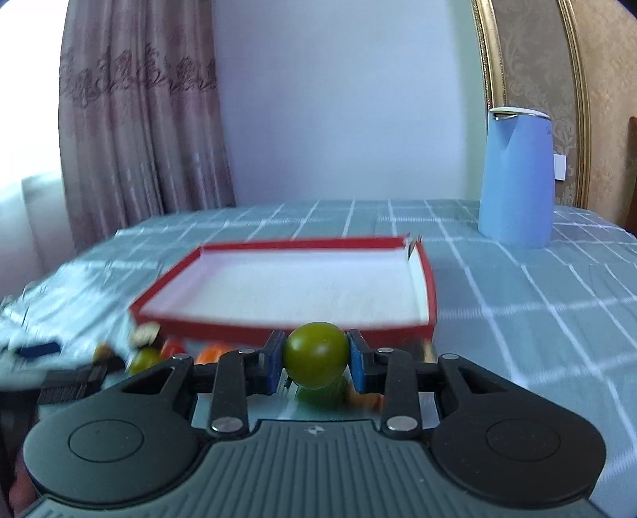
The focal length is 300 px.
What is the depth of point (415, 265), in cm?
35.5
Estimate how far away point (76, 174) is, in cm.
77.1
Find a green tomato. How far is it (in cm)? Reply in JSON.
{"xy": [317, 355], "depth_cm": 11.5}
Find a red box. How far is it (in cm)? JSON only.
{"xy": [428, 275], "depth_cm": 30.0}
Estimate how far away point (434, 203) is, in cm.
66.7
